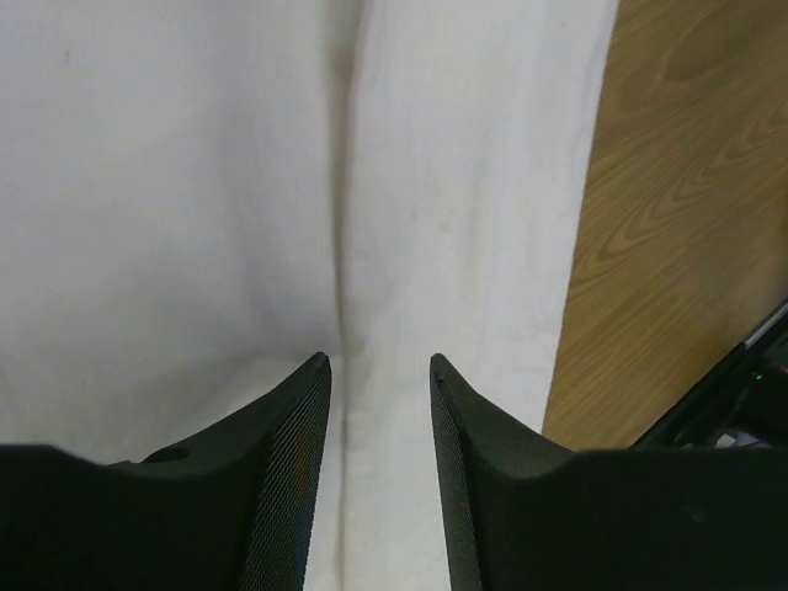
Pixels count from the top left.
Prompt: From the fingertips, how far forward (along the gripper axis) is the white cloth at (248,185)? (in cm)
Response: 3.2 cm.

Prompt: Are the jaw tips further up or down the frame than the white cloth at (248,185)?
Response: Down.

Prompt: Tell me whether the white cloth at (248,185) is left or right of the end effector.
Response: Left.

